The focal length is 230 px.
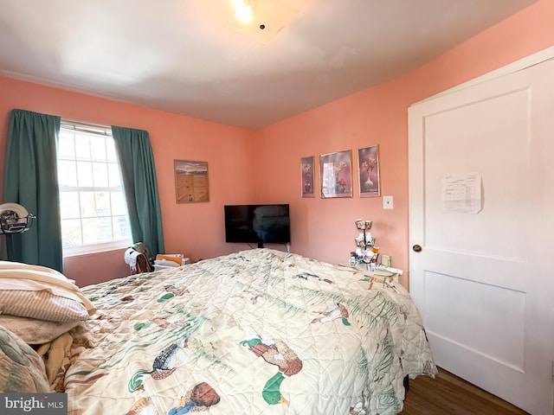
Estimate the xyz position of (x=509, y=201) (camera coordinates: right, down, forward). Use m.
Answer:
(1.46, -0.04, 1.45)

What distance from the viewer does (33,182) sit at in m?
1.99

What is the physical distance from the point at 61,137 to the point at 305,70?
241 centimetres

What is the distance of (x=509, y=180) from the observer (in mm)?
1449

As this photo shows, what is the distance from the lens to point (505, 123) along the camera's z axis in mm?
1452

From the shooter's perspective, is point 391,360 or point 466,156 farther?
point 466,156

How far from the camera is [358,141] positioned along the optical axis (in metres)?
2.43

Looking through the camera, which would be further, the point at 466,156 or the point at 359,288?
the point at 466,156

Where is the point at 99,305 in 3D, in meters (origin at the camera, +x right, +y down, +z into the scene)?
(-0.99, 0.55, 1.28)

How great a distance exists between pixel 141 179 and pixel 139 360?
2.18m

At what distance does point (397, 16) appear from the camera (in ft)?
4.55

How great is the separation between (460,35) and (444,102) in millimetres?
414

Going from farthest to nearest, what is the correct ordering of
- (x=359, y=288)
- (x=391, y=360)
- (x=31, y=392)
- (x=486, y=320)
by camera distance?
(x=486, y=320), (x=359, y=288), (x=391, y=360), (x=31, y=392)

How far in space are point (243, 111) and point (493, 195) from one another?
8.30 ft

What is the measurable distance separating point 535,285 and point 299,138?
2.48 m

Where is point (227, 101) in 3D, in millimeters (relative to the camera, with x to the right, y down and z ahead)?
(-548, -1167, 2539)

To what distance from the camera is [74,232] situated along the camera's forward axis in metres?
2.31

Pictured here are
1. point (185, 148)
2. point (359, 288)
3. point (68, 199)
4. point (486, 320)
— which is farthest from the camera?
point (185, 148)

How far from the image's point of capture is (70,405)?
0.64m

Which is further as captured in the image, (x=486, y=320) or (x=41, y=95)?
(x=41, y=95)

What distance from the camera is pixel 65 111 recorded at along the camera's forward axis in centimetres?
218

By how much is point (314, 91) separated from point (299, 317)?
7.04 feet

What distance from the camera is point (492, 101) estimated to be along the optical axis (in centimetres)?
150
